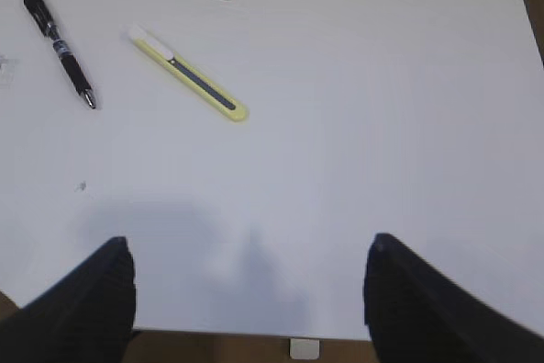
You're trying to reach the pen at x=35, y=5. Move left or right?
left
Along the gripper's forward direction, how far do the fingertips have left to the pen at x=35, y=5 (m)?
0.323 metres
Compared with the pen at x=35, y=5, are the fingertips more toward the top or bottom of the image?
bottom
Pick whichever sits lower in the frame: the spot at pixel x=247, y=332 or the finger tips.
the spot at pixel x=247, y=332
